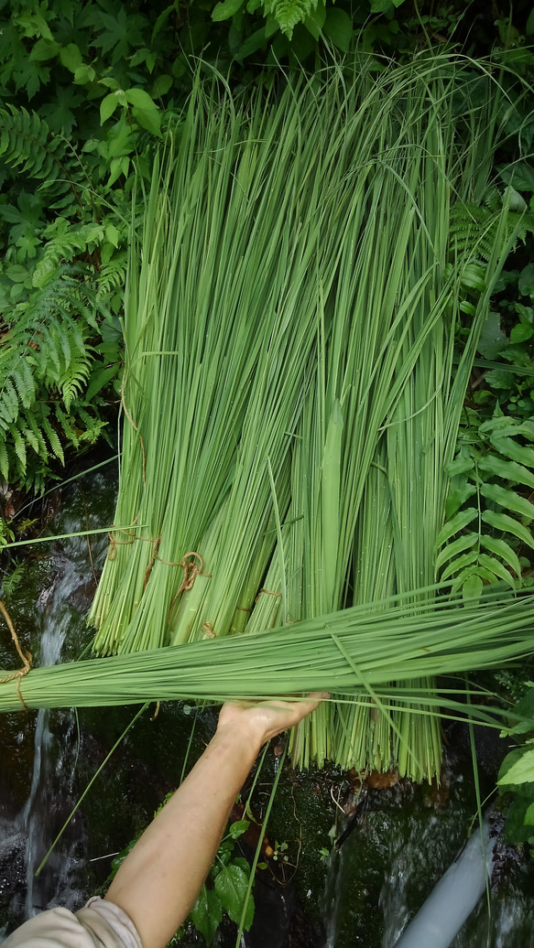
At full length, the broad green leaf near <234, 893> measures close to 110 mm.
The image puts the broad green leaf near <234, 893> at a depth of 1076 mm.
